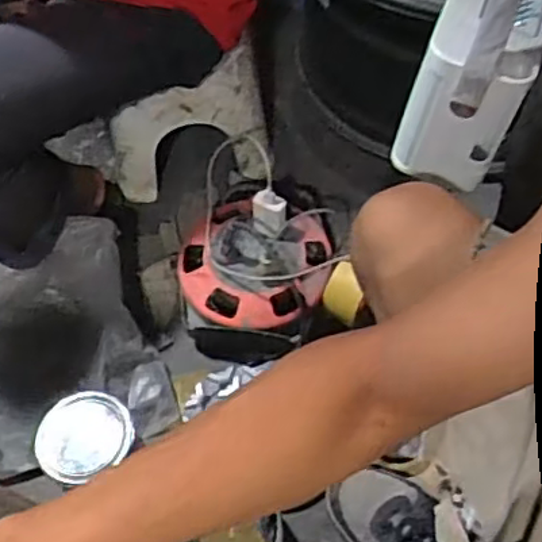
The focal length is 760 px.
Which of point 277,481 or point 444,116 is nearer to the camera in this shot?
point 277,481

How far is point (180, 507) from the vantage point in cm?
41.5

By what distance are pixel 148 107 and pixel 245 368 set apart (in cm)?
37.4

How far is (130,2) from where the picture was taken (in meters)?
0.82

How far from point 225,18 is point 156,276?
1.179 feet

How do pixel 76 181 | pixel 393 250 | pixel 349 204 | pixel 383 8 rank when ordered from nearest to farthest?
pixel 393 250, pixel 383 8, pixel 76 181, pixel 349 204

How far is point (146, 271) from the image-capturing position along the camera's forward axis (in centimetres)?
105.8

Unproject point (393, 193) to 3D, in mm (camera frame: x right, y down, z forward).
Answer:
(107, -67, 651)

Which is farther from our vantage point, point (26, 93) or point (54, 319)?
point (54, 319)

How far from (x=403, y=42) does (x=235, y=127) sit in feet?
0.89

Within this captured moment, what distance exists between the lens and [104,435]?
2.662 ft

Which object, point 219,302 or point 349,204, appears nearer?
point 219,302

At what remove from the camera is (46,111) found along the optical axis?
2.548 feet

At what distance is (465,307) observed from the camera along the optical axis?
1.300 feet

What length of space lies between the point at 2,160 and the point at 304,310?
0.40m

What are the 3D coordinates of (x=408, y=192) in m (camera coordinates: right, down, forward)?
(0.119, -0.068, 0.649)

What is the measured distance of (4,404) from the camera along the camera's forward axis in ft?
3.03

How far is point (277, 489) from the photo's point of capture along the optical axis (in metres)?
0.44

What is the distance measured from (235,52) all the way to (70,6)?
259mm

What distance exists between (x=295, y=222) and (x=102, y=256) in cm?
24.8

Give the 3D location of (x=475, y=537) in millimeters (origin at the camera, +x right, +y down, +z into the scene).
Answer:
(176, 229, 657)

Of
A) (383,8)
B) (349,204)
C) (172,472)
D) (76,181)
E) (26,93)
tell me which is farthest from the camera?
(349,204)

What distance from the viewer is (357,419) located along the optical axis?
1.467 ft
